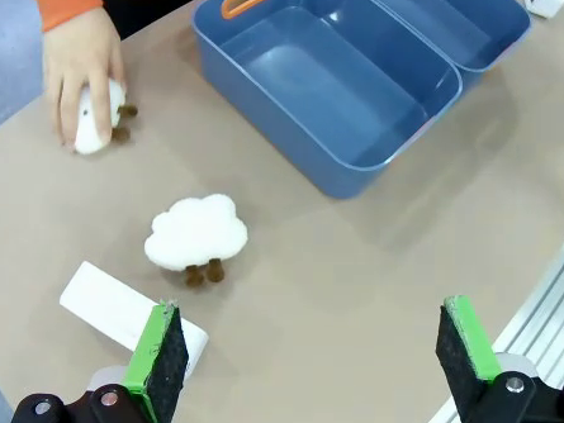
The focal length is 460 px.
How far does the spot at column 223, row 57 sit from the spot at column 159, row 276?
a. 15.0 cm b. 24.1 cm
b. 24.1 cm
What's the camera depth reading for the spot at column 223, row 57?
a. 94.5 cm b. 190.2 cm c. 383.0 cm d. 46.9 cm
d. 46.9 cm
Compute the depth of the spot at column 326, row 310 in camera coordinates.
a. 47.4 cm b. 25.4 cm
a. 47.4 cm
Camera-to-spot at column 159, row 276 range?
a. 101.4 cm b. 46.9 cm
b. 46.9 cm
Guess how far the spot at column 228, row 351 is from the lens.
a. 44.9 cm b. 64.6 cm c. 31.2 cm d. 21.7 cm
a. 44.9 cm
What's the 3D distance the spot at column 72, row 172 to the spot at column 181, row 277?
a. 18.1 cm b. 25.6 cm
a. 18.1 cm
camera to the spot at column 72, row 172 distance pls
a. 26.0 cm b. 49.9 cm
b. 49.9 cm
